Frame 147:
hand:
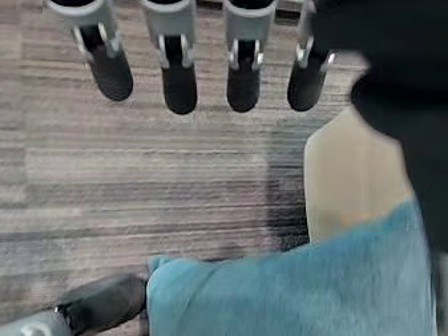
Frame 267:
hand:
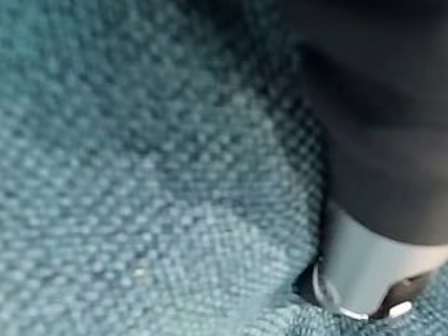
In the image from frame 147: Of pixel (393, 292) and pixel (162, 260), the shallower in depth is pixel (393, 292).
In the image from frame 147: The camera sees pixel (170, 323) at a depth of 18 in.
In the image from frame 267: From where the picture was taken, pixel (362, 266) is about 3 in away.
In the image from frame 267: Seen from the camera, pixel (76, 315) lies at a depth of 3 in.
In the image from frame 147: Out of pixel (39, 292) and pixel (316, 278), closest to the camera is pixel (316, 278).
